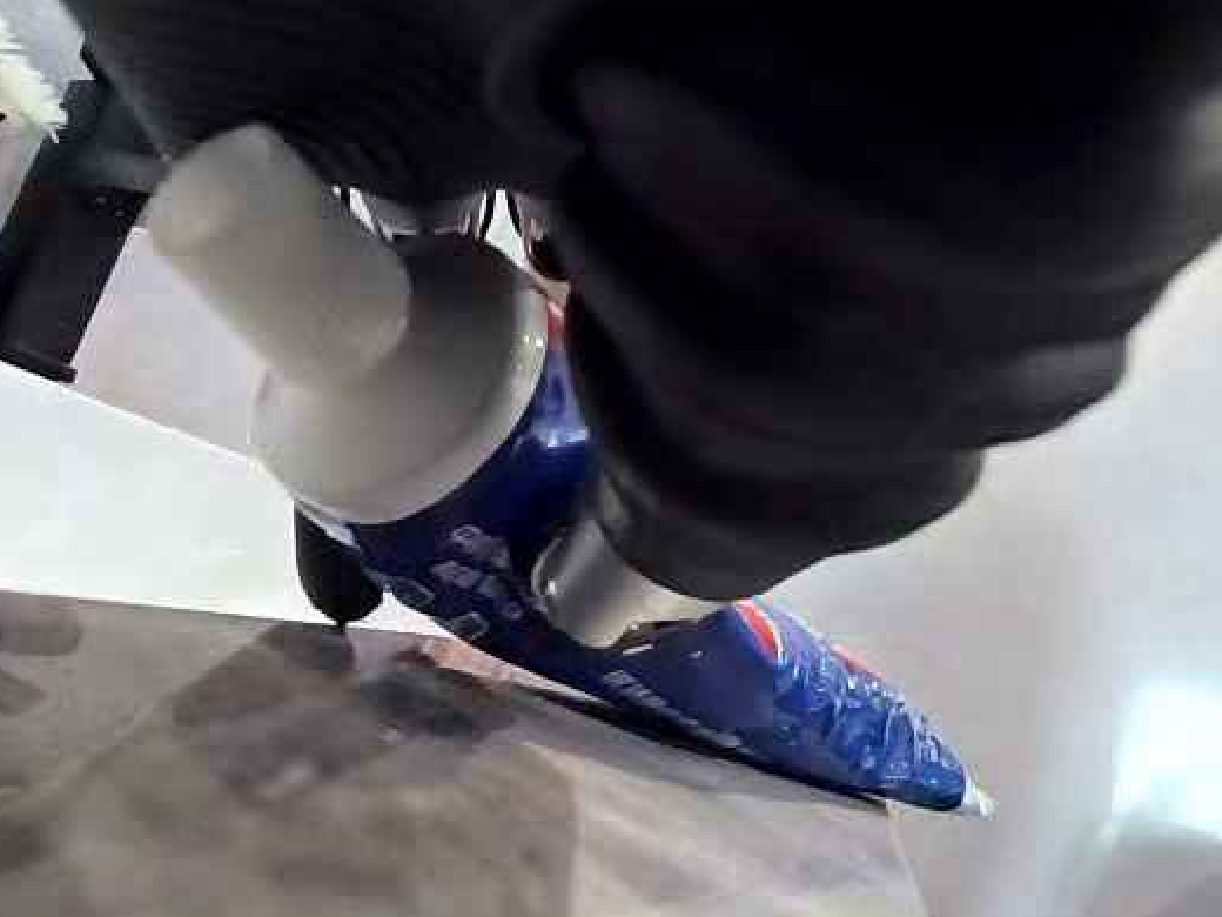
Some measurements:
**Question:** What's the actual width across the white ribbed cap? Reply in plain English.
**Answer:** Edge to edge, the white ribbed cap spans 1.7 cm.

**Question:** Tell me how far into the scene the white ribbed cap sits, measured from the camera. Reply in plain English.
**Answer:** The white ribbed cap has a depth from the camera of 6.9 cm.

